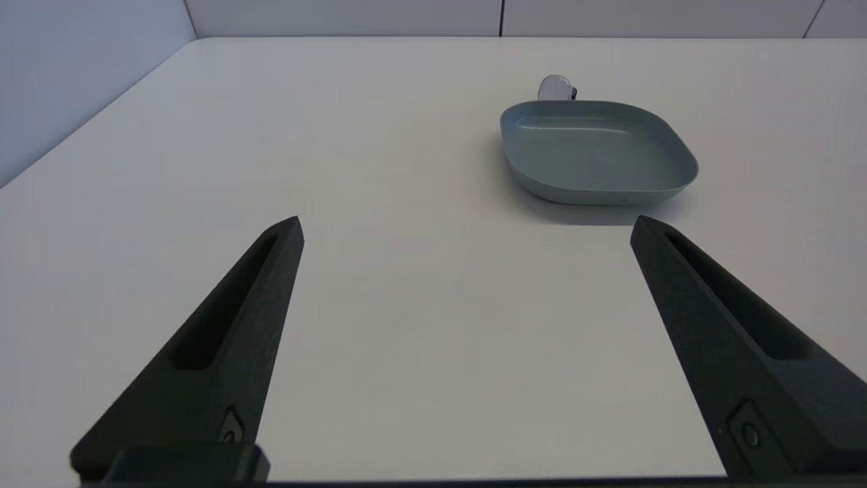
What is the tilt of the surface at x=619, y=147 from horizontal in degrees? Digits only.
3
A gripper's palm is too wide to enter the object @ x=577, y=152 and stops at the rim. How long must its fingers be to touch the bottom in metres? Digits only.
0.019
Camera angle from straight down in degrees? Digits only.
49
